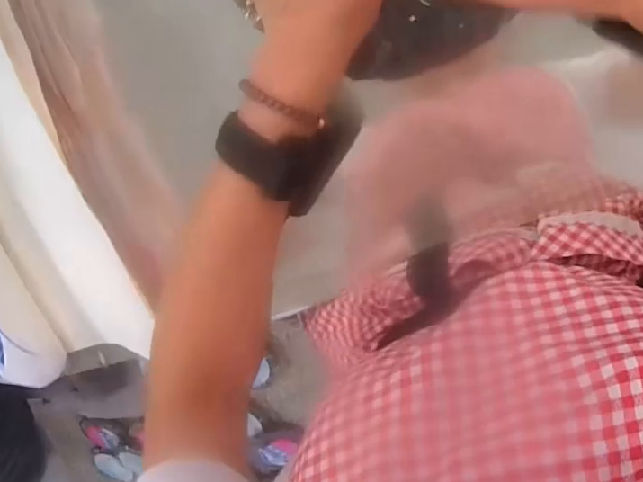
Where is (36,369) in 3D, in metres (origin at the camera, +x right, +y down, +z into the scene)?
(-0.289, 0.131, 0.491)

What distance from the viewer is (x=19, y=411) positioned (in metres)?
0.671

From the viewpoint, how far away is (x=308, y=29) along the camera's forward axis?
267 mm

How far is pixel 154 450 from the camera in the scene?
294 mm

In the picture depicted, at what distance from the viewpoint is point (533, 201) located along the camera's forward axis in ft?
1.251

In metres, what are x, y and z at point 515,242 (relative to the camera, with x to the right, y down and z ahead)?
(0.124, 0.002, 0.342)

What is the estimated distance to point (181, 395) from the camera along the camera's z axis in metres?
0.293

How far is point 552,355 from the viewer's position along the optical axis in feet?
0.661

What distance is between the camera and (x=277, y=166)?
0.287m

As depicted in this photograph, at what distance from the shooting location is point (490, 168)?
16.62 inches

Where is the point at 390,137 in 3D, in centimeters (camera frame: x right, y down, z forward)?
(6.2, -9.4, 49.8)

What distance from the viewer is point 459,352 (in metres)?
0.226
